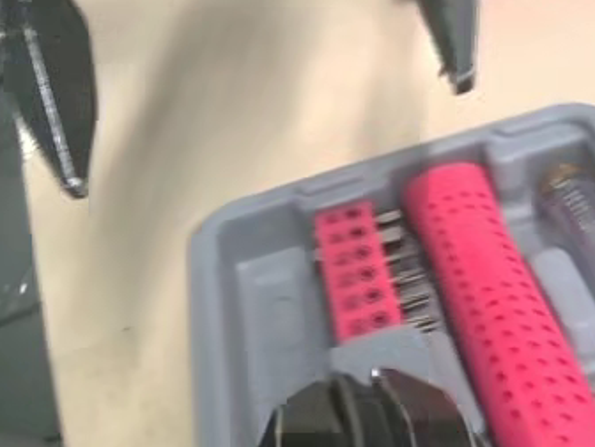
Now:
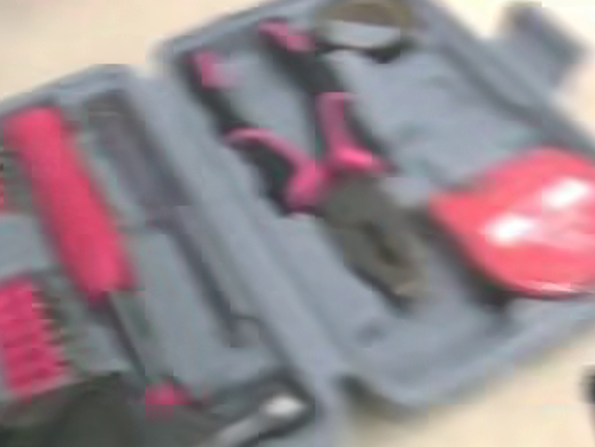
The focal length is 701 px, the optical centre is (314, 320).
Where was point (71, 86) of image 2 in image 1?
[517, 133]
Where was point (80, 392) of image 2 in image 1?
on the gripper
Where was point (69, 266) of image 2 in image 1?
[513, 443]
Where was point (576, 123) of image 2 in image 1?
out of view
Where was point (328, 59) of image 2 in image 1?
out of view
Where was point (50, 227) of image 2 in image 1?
[477, 361]
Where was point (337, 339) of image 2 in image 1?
out of view
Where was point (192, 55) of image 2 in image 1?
out of view
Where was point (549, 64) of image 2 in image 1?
out of view
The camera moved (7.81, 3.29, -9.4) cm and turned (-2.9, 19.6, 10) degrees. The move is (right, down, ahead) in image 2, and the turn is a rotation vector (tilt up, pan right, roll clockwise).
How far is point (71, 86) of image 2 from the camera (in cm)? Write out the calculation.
Same point in image 1: (517, 133)
Lens distortion: small
Without the rotation = (517, 133) rotated by (2.9, -19.6, -10) degrees = (236, 89)
Shift in x = 236 − 71 = 165 px
Pixels from centre = 236 − 314 = -78 px
Depth = (focal length × move right − pixels from centre × move ahead) ÷ shift = (701 × 7.81 − (-78) × (-9.4)) ÷ 165 = (5474.81 − 733.2) ÷ 165 = 4741.61 ÷ 165 = 28.7 cm
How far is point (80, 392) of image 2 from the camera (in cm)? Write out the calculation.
Same point in image 1: it moves with the camera, so can't triangulate
Depth by eye ≈ 8.5 cm
